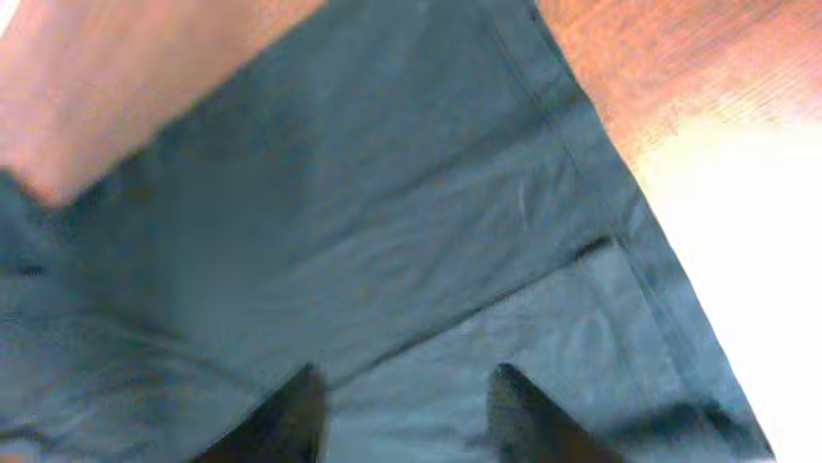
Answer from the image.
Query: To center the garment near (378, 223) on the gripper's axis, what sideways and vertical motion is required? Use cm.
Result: left: 2.2 cm, down: 5.0 cm
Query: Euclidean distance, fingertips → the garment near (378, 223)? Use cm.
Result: 21.3 cm
